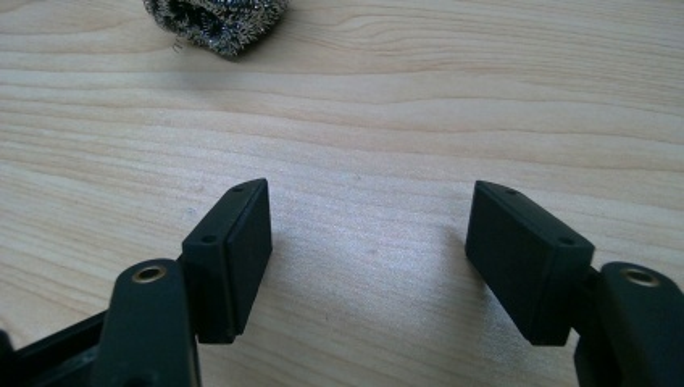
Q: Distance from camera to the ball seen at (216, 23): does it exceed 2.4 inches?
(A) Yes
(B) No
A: A
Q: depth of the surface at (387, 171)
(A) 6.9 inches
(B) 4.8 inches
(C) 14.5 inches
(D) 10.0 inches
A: B
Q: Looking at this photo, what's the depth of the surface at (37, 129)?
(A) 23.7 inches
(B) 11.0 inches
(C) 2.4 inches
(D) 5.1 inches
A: D
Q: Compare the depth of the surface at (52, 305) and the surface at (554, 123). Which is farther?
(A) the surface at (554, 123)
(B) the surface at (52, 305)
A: A
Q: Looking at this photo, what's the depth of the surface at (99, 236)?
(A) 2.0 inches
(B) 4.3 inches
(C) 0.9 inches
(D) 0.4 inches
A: B
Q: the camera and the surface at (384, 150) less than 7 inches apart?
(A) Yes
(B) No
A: A
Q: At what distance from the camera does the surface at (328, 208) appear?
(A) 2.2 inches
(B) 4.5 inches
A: B
